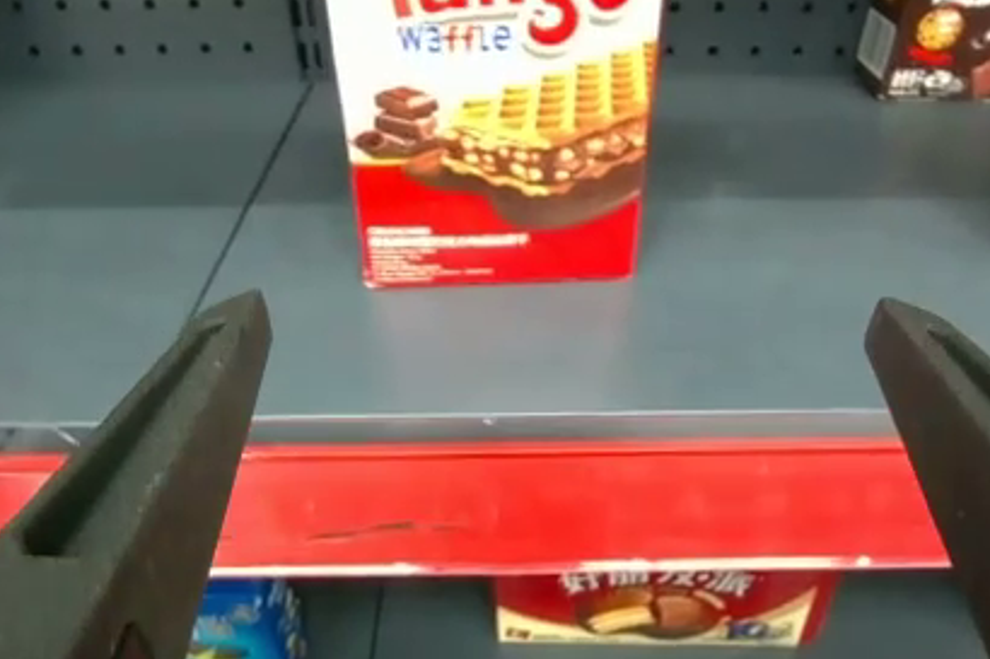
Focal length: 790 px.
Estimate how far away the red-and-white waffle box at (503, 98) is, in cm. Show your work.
Actual span ≈ 9.3 cm
Edges: (341, 98), (653, 98)
Span in the image = 653 - 341 = 312 px
Distance from the camera = focal length · actual span / span in the image = 790 · 9.3 / 312 = 23.5 cm
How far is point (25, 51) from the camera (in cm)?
43.3
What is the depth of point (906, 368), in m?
0.111
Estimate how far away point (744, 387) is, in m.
0.230
